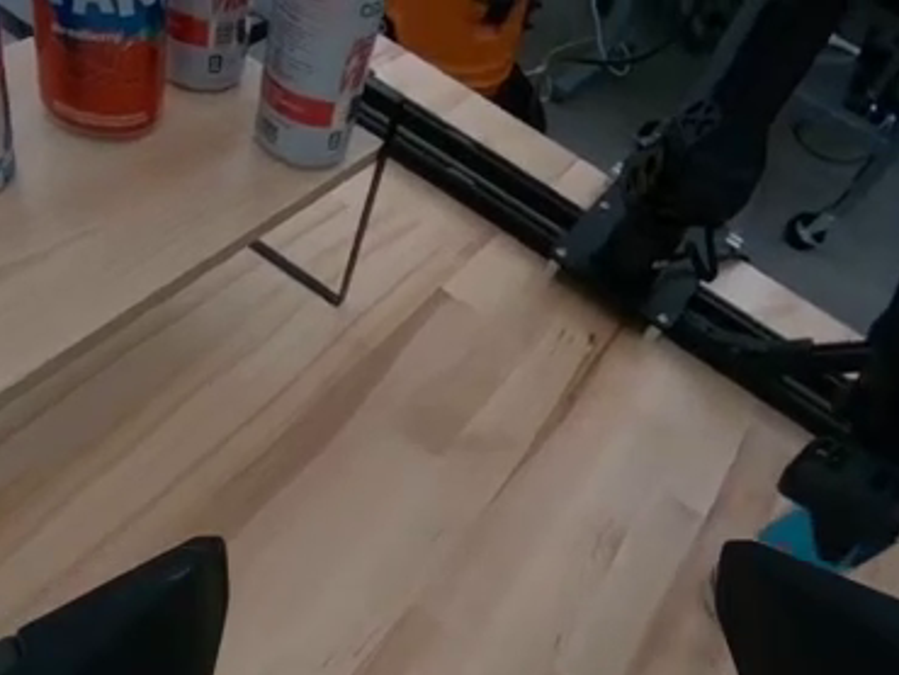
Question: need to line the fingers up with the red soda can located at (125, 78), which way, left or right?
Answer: left

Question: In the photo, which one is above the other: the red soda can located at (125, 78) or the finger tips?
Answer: the red soda can located at (125, 78)

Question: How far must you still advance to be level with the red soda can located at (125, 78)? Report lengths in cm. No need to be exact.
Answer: 35 centimetres

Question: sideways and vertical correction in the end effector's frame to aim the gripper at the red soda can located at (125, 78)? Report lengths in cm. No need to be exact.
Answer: 16 centimetres to the left, 9 centimetres up

